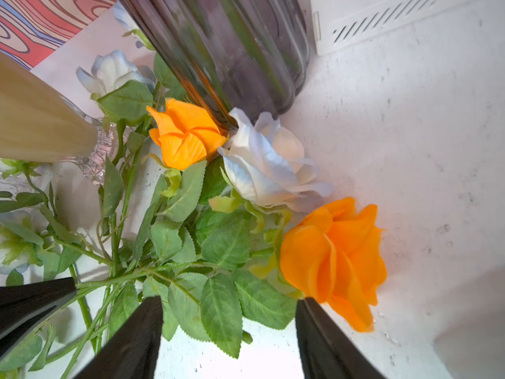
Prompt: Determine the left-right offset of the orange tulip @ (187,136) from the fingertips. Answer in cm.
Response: 3.2 left

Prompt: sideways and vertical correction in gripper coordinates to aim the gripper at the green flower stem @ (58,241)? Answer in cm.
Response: 23.3 left, then 9.6 down

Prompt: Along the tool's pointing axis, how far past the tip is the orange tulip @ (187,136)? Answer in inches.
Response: 3.1

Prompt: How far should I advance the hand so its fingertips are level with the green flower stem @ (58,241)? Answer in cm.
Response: 15.8

